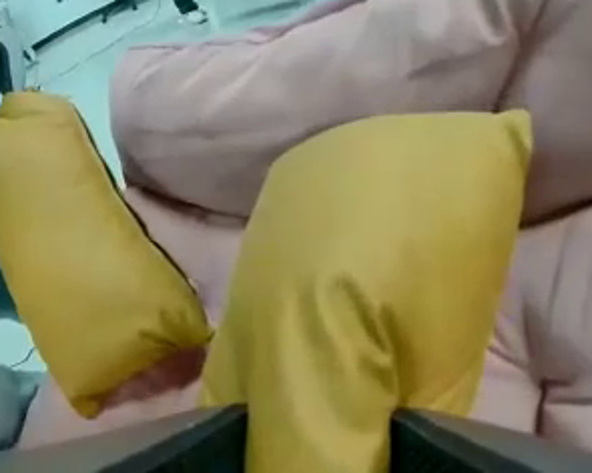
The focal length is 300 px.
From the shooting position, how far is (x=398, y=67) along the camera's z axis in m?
0.191

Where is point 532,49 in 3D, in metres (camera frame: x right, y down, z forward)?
(0.150, -0.127, 0.149)

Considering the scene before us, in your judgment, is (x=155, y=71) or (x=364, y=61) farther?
(x=155, y=71)

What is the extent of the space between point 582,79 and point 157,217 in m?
0.404

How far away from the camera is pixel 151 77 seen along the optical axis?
0.912ft

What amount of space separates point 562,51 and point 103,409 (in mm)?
470

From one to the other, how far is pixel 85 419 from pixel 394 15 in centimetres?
44.6

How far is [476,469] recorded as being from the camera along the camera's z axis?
56mm

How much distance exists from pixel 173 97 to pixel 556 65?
1.007 feet

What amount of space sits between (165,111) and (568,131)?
1.083 ft

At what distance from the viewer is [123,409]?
249mm

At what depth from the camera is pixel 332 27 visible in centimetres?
20.9

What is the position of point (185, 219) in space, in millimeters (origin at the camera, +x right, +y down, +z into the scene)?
(-126, -20, 342)

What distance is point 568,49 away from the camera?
0.417 ft

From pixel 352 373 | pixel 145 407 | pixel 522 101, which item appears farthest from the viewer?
pixel 145 407

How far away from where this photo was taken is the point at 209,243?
0.324m

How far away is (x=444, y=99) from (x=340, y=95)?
0.074m

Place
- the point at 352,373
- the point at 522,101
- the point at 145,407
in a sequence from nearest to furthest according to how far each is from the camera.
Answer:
the point at 352,373 < the point at 522,101 < the point at 145,407

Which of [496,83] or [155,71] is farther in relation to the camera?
[155,71]

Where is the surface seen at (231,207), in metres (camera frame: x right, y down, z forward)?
(-0.067, -0.031, 0.319)

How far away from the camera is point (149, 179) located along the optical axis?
338 mm

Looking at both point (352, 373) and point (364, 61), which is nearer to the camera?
point (352, 373)

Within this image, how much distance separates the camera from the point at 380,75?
19.7 centimetres
